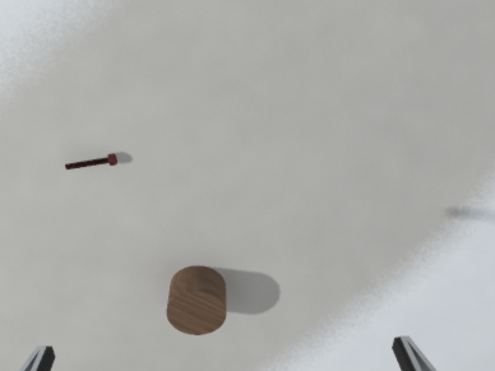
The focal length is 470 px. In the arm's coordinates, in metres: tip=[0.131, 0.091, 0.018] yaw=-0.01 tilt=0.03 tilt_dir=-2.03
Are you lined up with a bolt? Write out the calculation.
Bolt: at (95, 162)
Where the gripper would land: (223, 174)
Offset right in the image ≈ -0.060 m
Offset up in the image ≈ 0.009 m
Image right, in the arm's axes = (cos(yaw), sin(yaw)) = (cos(-0.01), sin(-0.01)) = (1.000, -0.010)
Image up, in the arm's axes = (-sin(yaw), cos(yaw)) = (0.010, 1.000)
Move = offset right × image right + offset up × image up = -0.060 × (1.000, -0.010) + 0.009 × (0.010, 1.000) = (-0.060, 0.010) m
Goal = tip + move = (0.131, 0.091) + (-0.060, 0.010) = (0.071, 0.101) m
Distance to move = √((-0.060)² + 0.010²) = 0.061 m
Lined up (within 0.02 m)? 0.061 ≥ 0.02, so no
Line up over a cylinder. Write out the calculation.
Cylinder: at (197, 300)
Where the gripper would land: (223, 174)
Offset right in the image ≈ -0.015 m
Offset up in the image ≈ -0.063 m
Image right, in the arm's axes = (cos(yaw), sin(yaw)) = (cos(-0.01), sin(-0.01)) = (1.000, -0.010)
Image up, in the arm's axes = (-sin(yaw), cos(yaw)) = (0.010, 1.000)
Move = offset right × image right + offset up × image up = -0.015 × (1.000, -0.010) + (-0.063) × (0.010, 1.000) = (-0.016, -0.063) m
Goal = tip + move = (0.131, 0.091) + (-0.016, -0.063) = (0.115, 0.028) m
Distance to move = √((-0.016)² + (-0.063)²) = 0.065 m
Lined up already (within 0.02 m)? 0.065 ≥ 0.02, so no
